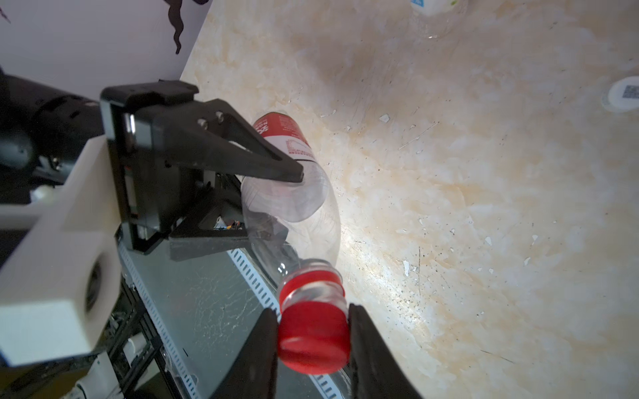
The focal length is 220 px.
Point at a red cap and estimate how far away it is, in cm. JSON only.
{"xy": [314, 335], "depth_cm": 8.0}
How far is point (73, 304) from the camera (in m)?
0.066
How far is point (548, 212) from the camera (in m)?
0.251
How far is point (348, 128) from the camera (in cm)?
35.1
